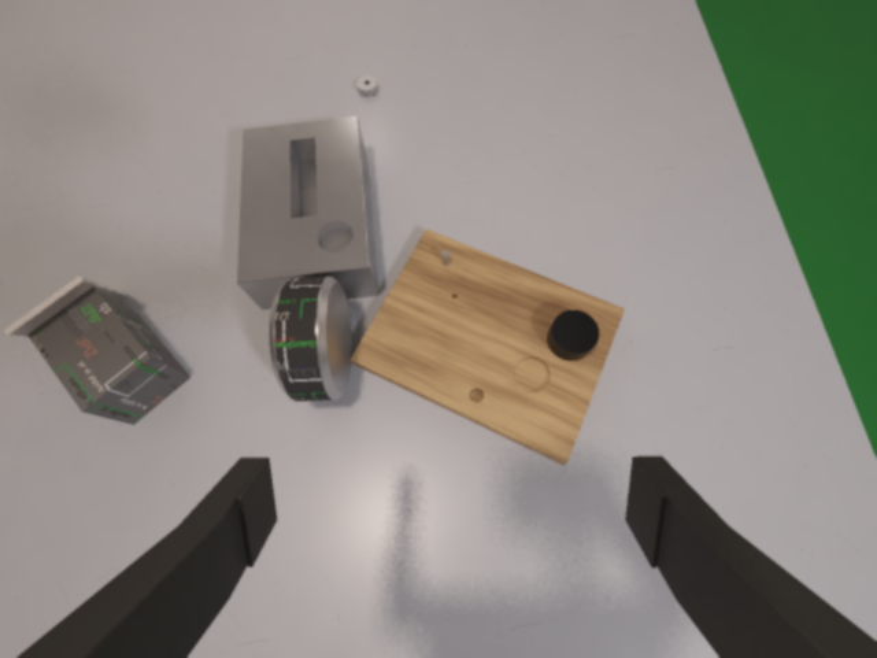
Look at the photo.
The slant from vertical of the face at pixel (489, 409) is 90 degrees.
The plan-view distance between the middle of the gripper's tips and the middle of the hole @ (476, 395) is 72 mm.
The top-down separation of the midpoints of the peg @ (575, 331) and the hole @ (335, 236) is 188 mm.
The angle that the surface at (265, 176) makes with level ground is 0 degrees.
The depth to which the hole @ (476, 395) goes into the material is 8 mm.
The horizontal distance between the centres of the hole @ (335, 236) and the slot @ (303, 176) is 63 mm.
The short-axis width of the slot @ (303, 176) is 21 mm.
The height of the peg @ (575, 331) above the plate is 18 mm.
